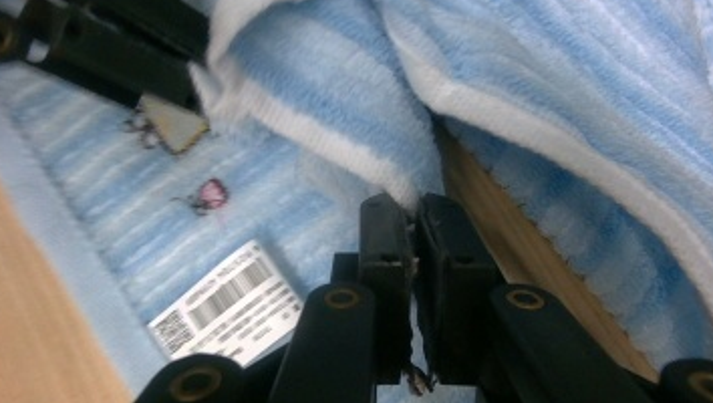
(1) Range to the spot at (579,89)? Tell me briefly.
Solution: The scene depth at the spot at (579,89) is 9.8 cm.
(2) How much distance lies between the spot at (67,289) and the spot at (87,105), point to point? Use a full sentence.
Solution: From the spot at (67,289) to the spot at (87,105) it is 5.6 cm.
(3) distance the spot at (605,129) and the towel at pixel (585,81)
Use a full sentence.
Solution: Measured point to point, the spot at (605,129) and the towel at pixel (585,81) are 1.5 cm apart.
